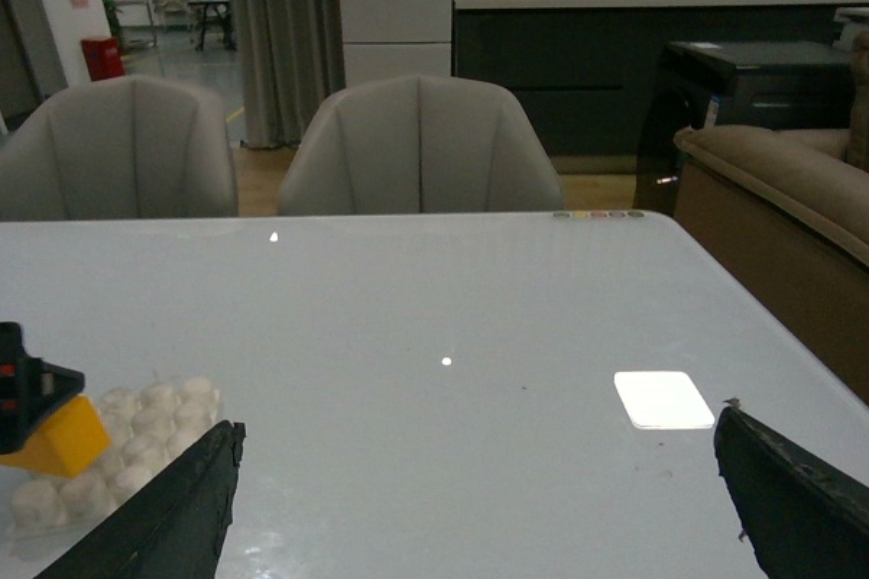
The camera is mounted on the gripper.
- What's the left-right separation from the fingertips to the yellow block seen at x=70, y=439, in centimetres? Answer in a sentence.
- The lateral move that lines the hand up with the yellow block seen at x=70, y=439 is 22.1 cm to the left.
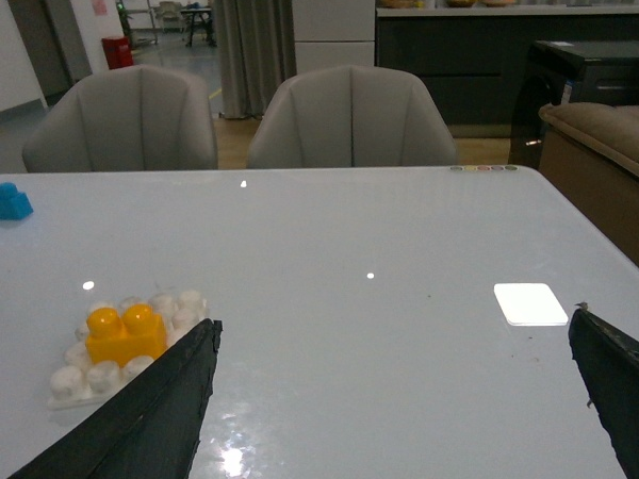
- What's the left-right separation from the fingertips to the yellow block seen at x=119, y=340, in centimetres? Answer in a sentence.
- The lateral move that lines the hand up with the yellow block seen at x=119, y=340 is 21.5 cm to the left.
